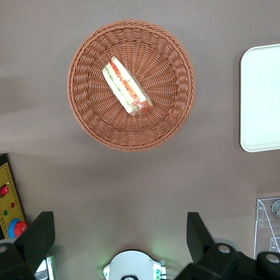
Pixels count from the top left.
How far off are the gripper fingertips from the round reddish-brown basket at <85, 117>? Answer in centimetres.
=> approx. 42.0 cm
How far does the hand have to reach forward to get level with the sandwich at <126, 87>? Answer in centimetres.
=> approx. 32.9 cm
